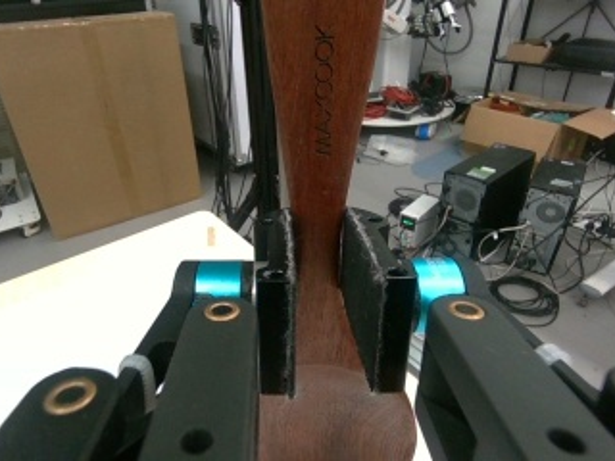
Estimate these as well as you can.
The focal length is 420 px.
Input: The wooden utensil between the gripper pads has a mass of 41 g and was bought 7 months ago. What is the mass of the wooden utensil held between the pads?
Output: 41 g
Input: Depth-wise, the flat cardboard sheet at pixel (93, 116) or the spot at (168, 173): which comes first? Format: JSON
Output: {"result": "flat cardboard sheet at pixel (93, 116)"}
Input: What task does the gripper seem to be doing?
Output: Gripping a wooden kitchen utensil
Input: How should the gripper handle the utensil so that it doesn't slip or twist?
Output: Keep both pads pressed firmly and evenly against its sides while moving it slowly.
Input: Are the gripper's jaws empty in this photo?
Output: No
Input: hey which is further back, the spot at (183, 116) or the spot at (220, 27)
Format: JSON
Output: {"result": "spot at (183, 116)"}
